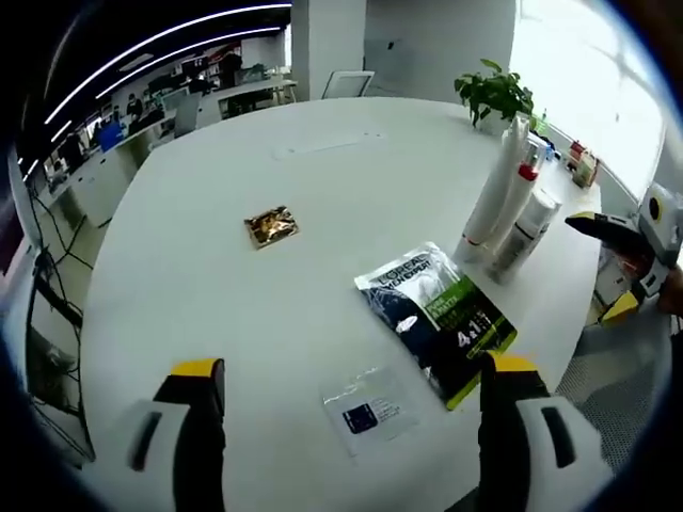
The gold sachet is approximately 6.2 cm in width.
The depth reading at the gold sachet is 28.9 cm.
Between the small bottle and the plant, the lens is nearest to the small bottle.
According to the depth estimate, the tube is 18.2 cm from the camera.
